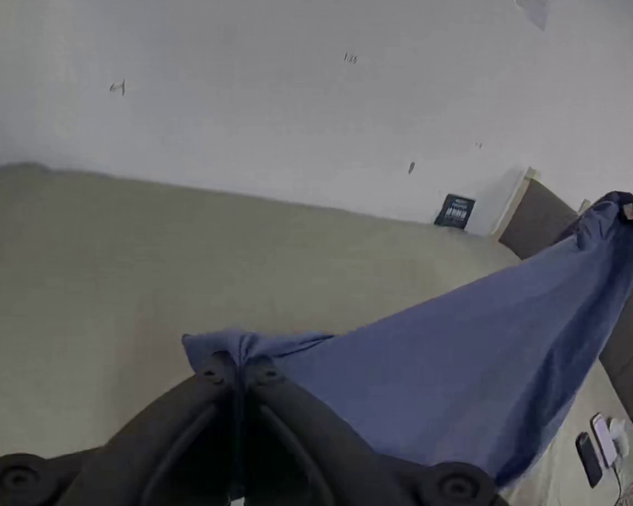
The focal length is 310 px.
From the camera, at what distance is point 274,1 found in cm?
63.9

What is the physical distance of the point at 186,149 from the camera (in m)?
0.835

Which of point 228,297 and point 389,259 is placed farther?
point 389,259

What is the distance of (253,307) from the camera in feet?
1.902

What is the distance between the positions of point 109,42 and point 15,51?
0.327m

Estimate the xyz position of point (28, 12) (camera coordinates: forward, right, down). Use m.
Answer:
(0.419, -0.753, -0.673)

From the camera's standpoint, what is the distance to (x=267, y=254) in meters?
0.725

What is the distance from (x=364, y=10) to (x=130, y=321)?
0.956 m

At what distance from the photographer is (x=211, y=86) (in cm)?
74.2

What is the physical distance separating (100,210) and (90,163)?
10.67 inches

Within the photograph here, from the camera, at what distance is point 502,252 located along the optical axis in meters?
1.193

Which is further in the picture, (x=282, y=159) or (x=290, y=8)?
(x=282, y=159)

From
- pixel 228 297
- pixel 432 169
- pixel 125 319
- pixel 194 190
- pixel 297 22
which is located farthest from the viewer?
pixel 432 169

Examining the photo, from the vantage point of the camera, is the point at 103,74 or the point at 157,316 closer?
the point at 157,316

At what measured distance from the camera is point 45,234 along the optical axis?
501 mm

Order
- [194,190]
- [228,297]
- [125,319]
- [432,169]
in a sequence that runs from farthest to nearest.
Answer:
[432,169] > [194,190] > [228,297] > [125,319]

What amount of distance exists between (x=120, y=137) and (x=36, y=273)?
51.3cm

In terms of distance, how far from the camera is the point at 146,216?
0.686m

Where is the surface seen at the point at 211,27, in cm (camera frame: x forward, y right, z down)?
(64.1, -24.3, -59.0)

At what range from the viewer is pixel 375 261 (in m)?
0.854

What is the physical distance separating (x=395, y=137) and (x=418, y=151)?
0.115 m

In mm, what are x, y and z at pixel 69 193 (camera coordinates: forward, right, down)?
(645, -652, -152)

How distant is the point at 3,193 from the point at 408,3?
1.288 m
